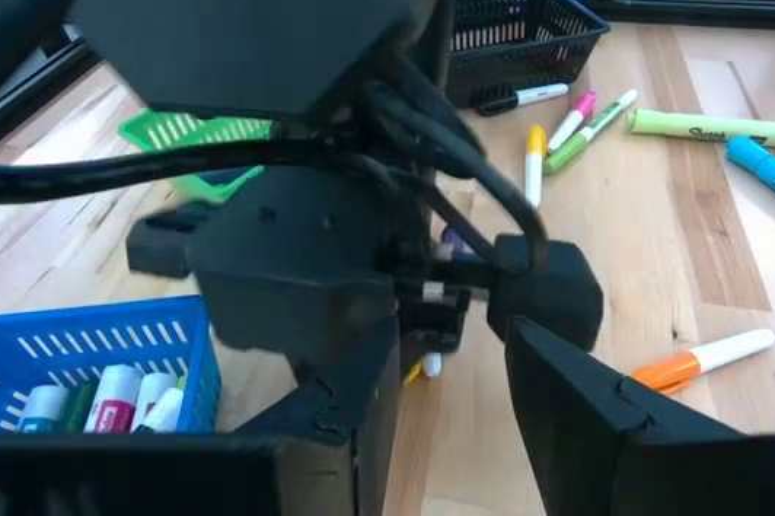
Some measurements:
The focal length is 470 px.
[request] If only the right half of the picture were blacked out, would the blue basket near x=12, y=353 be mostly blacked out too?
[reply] no
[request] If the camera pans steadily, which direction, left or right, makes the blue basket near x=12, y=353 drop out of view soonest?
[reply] right
